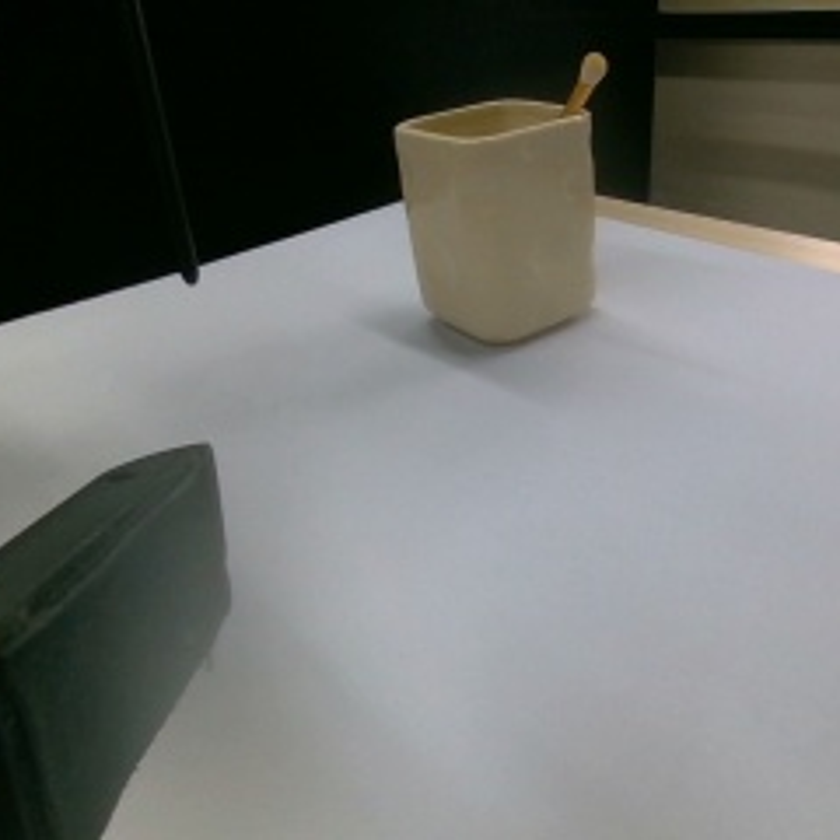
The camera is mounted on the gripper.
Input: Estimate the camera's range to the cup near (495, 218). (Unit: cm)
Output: 37.0
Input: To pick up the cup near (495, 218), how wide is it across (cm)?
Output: 9.7
